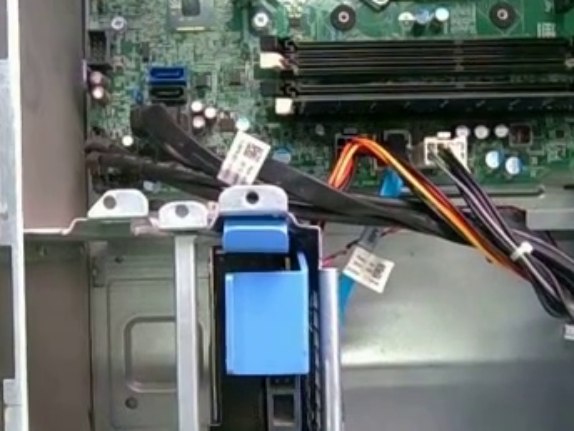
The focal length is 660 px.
> Please identify which of the motherboard @ column 397, row 24 and the disk @ column 264, row 314 is nearest the camera.
The disk.
> Is the distance from the camera to the spot at column 401, row 129 greater than the distance to the spot at column 357, row 212? (yes/no)
Yes.
> Tell me the distance between the camera and the metal cage @ column 139, row 391.
Around 31.5 cm.
> Estimate the true distance between the metal cage @ column 139, row 391 and the spot at column 249, row 274.
Around 17.5 cm.
> Is the spot at column 321, row 86 nearer than 67 cm to the camera or not? (yes/no)
Yes.
> How much is the distance from the motherboard @ column 397, row 24 to the disk @ column 264, row 314?
Around 19.6 cm.
> How far is the spot at column 357, row 212 from the spot at column 529, row 202?
Around 11.9 cm.
> Tell me the distance from the viewpoint to the spot at column 331, row 2.
Around 31.5 cm.
